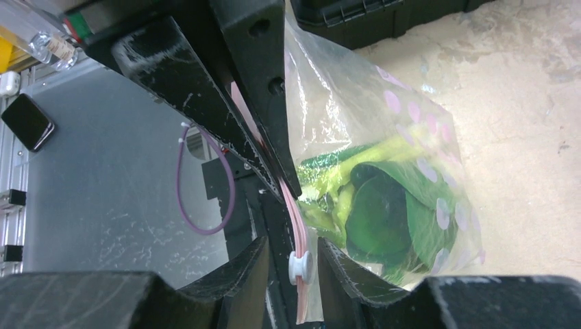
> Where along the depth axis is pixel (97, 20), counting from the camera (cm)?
About 8.3 centimetres.
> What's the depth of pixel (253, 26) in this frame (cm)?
About 9.7 centimetres.
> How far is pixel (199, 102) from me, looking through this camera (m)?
About 0.113 metres.
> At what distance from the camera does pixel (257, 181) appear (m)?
About 0.476 metres.
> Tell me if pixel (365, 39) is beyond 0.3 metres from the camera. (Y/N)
Y.
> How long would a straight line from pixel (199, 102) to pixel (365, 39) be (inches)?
About 17.3 inches.
